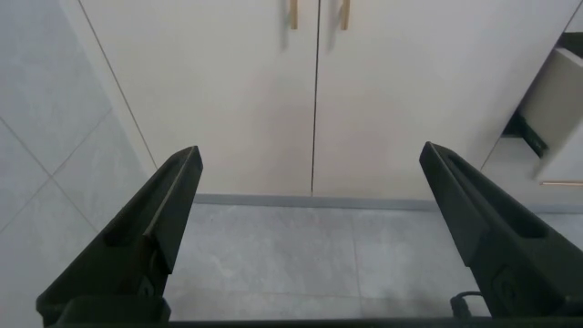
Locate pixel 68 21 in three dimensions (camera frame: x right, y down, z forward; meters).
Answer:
(-0.393, -0.256, 0.511)

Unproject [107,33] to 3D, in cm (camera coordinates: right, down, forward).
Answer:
(-33.8, -24.3, 53.1)

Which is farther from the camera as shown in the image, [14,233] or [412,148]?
[412,148]

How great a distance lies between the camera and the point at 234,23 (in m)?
0.515

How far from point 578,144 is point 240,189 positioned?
0.743 meters

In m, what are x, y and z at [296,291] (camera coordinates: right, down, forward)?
(0.011, 0.336, 0.797)

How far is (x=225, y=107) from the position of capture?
0.642 meters

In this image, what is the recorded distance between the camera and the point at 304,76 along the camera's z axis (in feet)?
1.923

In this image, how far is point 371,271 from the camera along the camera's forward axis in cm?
83.1

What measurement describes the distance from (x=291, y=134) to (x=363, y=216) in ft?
1.388

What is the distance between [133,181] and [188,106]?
0.831 feet

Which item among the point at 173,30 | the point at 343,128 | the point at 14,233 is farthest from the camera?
the point at 343,128

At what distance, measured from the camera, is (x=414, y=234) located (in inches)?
35.69

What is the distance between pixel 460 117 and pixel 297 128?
359 mm

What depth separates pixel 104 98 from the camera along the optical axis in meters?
0.609

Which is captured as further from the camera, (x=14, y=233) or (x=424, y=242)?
(x=424, y=242)

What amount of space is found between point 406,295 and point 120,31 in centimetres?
89.0

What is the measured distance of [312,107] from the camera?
0.639 m

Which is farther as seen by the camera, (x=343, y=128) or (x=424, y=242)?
(x=424, y=242)

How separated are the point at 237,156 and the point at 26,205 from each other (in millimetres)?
416

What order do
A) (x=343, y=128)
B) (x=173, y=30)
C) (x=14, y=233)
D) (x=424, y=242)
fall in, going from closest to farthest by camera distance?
(x=14, y=233) → (x=173, y=30) → (x=343, y=128) → (x=424, y=242)

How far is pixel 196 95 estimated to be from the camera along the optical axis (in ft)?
2.042

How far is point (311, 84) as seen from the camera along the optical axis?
0.597 metres
